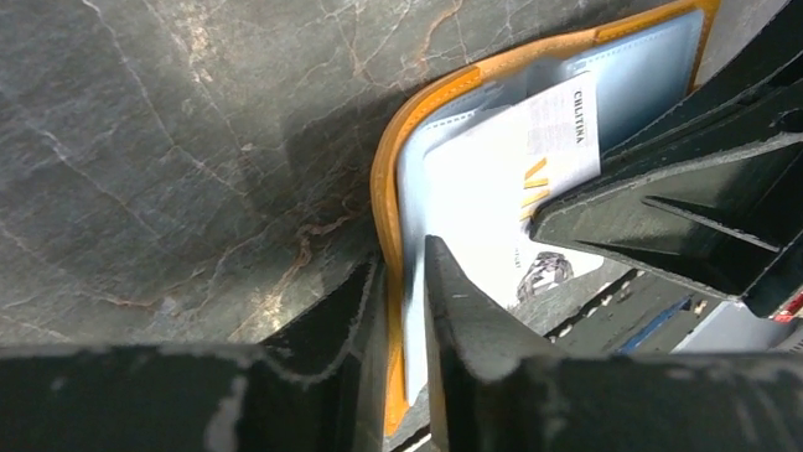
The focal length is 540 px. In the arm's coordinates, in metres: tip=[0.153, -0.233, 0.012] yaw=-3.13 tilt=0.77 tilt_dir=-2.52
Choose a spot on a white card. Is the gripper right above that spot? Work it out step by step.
White card: at (511, 181)
Going straight down, the gripper lands at: (391, 239)
Gap right in the picture ≈ 0.035 m
Gap up in the picture ≈ 0.013 m
Picture right, in the arm's axes = (cos(yaw), sin(yaw)) = (cos(-3.13), sin(-3.13)) = (-1.000, -0.012)
Picture up, in the arm's axes = (-sin(yaw), cos(yaw)) = (0.012, -1.000)
Move = gap right * picture right + gap up * picture up = 0.035 * (-1.000, -0.012) + 0.013 * (0.012, -1.000) = (-0.035, -0.013) m
Goal = tip + move = (0.153, -0.233) + (-0.035, -0.013) = (0.118, -0.246) m
Distance to move = sqrt((-0.035)^2 + (-0.013)^2) = 0.037 m
Lined up (within 0.02 m)? 0.037 >= 0.02, so no
